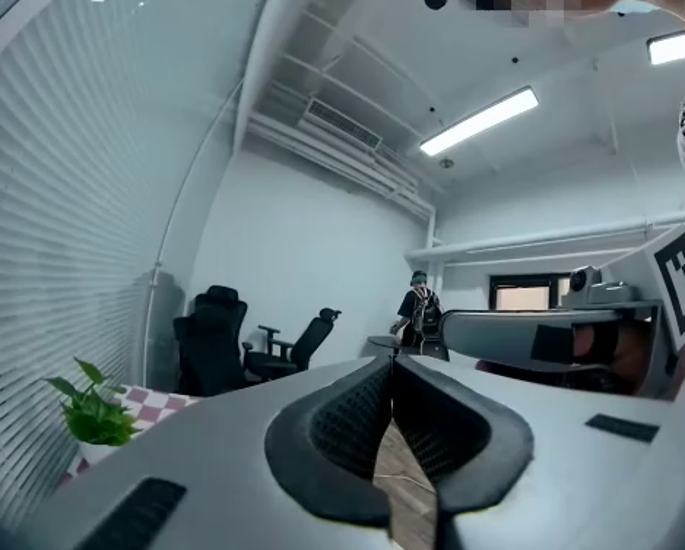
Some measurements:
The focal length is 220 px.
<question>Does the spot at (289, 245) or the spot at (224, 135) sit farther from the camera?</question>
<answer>the spot at (289, 245)</answer>
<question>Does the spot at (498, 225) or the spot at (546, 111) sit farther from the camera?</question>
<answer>the spot at (498, 225)</answer>
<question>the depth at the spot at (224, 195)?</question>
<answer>2.20 m</answer>
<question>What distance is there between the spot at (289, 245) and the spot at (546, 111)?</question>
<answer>3.29 m</answer>
